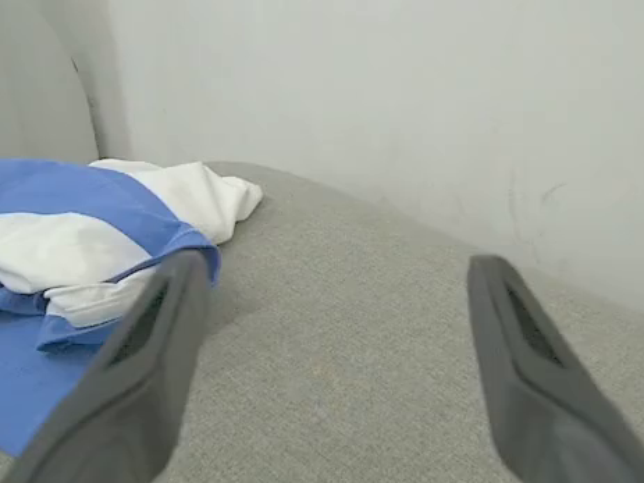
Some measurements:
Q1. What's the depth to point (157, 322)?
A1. 9.5 centimetres

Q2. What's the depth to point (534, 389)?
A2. 8.2 centimetres

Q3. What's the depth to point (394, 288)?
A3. 42.5 centimetres

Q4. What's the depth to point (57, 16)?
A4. 119.0 centimetres

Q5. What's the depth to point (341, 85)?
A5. 73.2 centimetres

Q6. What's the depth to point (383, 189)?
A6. 74.4 centimetres

